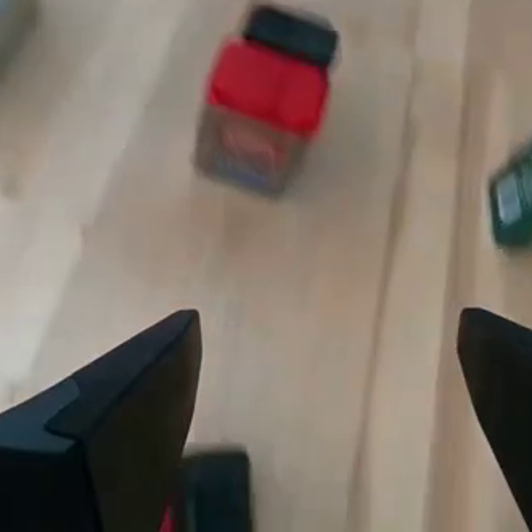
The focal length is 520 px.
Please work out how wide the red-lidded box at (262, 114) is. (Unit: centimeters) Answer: Approx. 6.1 cm.
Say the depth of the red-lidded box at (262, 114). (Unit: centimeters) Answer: Approx. 28.0 cm.
